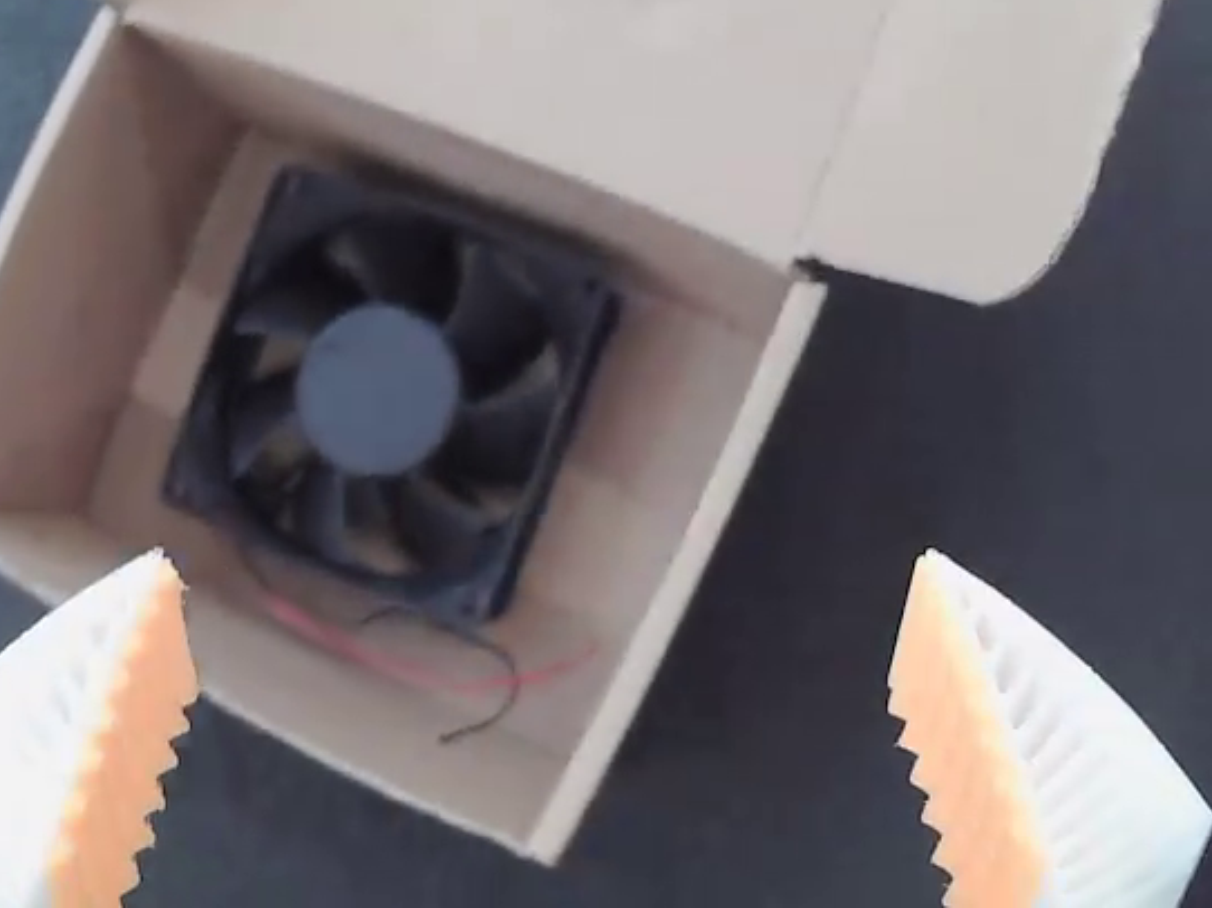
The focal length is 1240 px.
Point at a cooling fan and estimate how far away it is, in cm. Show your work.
Location: (383, 394)
Endpoints: (323, 567), (459, 209)
Apparent size = sqrt((459 - 323)**2 + (567 - 209)**2) = 383 px
Actual size ~ 9.7 cm
Distance = focal length * actual size / apparent size = 1240 * 9.7 / 383 = 31.4 cm
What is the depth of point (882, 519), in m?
0.313
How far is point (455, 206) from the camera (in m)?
0.320
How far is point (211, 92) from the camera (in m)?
0.313
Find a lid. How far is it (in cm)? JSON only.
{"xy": [535, 14], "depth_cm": 24.0}
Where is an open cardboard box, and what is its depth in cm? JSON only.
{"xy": [21, 316], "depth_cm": 27.6}
